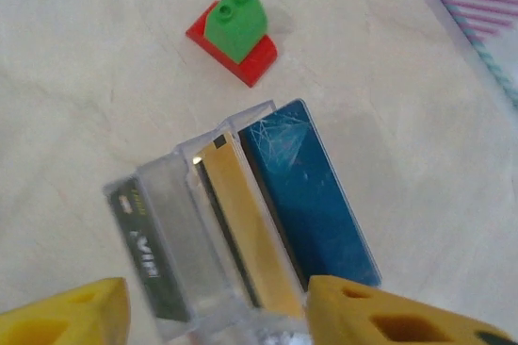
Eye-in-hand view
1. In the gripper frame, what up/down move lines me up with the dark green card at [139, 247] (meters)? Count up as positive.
-0.077
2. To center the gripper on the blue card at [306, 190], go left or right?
right
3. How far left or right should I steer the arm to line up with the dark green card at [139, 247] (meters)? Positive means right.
-0.047
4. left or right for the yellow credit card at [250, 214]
right
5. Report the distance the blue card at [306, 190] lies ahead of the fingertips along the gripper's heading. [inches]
2.8
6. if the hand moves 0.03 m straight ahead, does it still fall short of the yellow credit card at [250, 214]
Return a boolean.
True
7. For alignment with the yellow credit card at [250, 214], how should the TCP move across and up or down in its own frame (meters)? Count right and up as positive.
[0.016, -0.027]
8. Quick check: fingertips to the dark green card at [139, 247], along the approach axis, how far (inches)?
4.4
